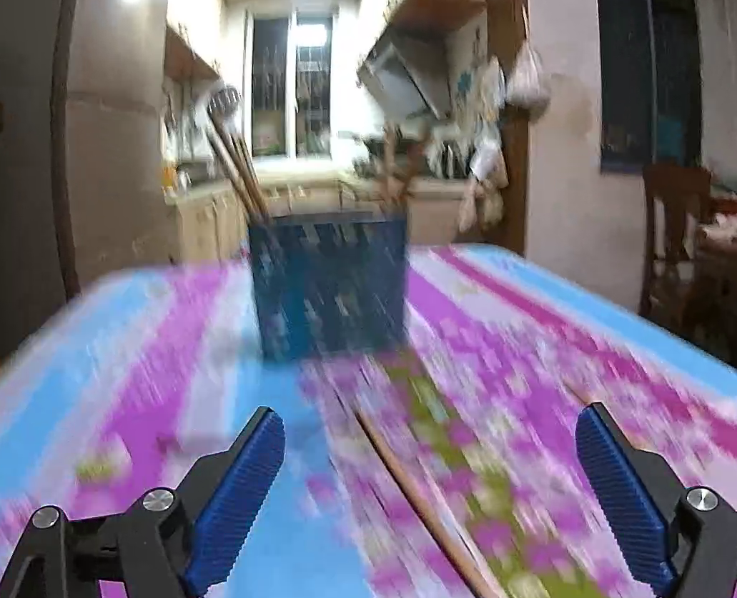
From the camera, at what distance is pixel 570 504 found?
0.712ft

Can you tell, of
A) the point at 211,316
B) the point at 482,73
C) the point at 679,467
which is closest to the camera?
the point at 679,467

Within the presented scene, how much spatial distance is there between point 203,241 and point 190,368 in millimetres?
1833

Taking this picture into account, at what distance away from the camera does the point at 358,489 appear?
0.817 ft

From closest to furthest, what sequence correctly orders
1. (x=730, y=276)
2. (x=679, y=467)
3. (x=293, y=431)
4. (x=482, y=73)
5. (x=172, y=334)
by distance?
(x=679, y=467) → (x=293, y=431) → (x=172, y=334) → (x=730, y=276) → (x=482, y=73)

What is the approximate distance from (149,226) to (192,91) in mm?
2551

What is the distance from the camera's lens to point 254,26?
10.340ft

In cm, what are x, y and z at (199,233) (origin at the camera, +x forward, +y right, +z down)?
(200.3, -82.4, -30.8)

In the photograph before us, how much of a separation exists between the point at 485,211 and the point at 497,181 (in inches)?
5.08

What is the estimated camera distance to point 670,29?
1.530m

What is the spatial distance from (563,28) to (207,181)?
2.449m

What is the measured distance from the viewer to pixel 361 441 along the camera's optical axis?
29.4cm

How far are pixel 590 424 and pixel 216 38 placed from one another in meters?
3.545

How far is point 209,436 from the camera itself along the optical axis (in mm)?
300

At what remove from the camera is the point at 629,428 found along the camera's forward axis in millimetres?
276

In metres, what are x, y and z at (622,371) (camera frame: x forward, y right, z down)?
(0.357, 0.234, 0.070)

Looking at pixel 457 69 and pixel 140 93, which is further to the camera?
pixel 457 69

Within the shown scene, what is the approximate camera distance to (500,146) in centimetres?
158.9

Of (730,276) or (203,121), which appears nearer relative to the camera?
(730,276)

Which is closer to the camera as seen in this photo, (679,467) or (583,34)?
(679,467)

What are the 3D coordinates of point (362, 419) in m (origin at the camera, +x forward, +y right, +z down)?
(0.321, -0.006, 0.089)

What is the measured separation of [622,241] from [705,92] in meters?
1.063

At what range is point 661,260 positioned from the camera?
170.3 cm
